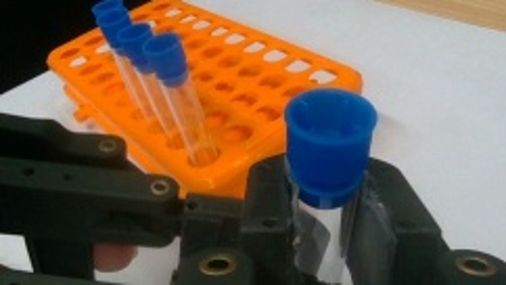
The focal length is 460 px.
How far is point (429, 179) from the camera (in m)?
0.262
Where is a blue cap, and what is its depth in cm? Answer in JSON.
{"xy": [331, 145], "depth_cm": 6.6}
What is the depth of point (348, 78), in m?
0.266
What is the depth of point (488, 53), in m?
0.338
